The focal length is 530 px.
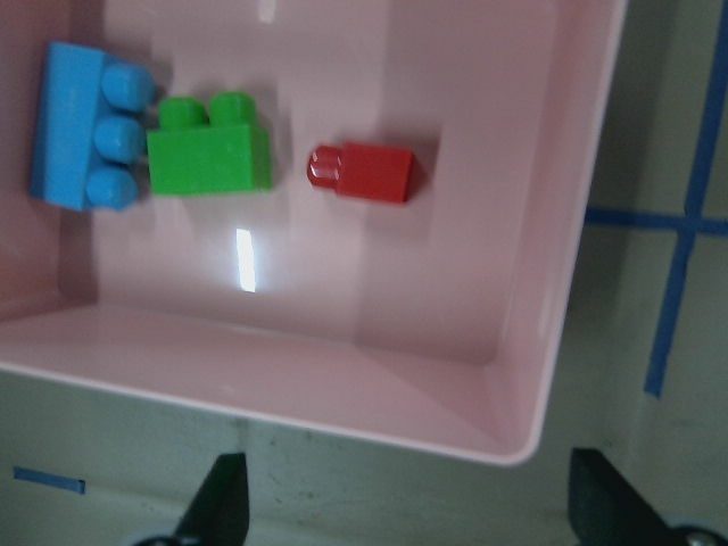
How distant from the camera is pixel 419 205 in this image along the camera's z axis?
322 mm

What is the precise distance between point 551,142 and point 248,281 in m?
0.201

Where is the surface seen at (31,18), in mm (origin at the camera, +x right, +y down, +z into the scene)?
(-201, -153, 315)

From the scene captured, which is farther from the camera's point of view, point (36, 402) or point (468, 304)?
point (36, 402)

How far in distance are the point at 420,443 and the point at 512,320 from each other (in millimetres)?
110

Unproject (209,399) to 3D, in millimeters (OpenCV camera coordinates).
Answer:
(-75, 61, 253)

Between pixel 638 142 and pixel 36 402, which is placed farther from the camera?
pixel 36 402

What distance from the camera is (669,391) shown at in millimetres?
316

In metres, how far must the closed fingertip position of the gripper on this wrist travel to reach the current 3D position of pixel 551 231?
0.139

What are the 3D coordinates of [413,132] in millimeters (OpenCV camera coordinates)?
(28, -84, 316)

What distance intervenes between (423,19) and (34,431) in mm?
398

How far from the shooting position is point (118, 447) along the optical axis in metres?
0.385

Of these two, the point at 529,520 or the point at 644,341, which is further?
the point at 529,520

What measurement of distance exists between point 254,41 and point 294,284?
0.152m

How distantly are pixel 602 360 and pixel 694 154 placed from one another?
0.128 meters

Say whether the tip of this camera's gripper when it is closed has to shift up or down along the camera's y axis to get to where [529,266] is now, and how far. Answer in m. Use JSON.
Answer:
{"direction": "up", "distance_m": 0.061}

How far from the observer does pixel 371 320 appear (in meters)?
0.337

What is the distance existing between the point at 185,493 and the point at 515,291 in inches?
10.71

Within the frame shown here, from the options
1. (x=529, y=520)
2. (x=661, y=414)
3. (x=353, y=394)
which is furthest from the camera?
(x=529, y=520)

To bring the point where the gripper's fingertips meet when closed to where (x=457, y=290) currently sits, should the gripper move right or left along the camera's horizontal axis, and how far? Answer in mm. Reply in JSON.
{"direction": "right", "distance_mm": 44}

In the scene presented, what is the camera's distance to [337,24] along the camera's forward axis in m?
0.314

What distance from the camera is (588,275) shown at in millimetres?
314

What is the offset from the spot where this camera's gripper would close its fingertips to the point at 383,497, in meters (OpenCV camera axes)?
(0.000, 0.094, 0.196)

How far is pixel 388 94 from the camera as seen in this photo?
0.315 meters

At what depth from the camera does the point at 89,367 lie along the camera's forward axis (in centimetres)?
27.1

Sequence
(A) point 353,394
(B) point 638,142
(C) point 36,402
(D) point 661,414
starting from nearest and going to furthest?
1. (A) point 353,394
2. (B) point 638,142
3. (D) point 661,414
4. (C) point 36,402

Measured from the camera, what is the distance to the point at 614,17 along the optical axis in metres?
0.201
